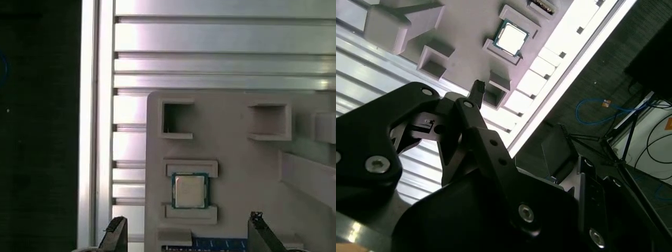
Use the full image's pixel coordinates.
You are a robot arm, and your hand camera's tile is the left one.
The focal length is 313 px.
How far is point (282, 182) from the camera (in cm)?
33.3
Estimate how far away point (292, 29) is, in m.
0.345
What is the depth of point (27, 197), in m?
1.214
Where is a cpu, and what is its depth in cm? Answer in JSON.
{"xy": [189, 191], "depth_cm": 32.0}
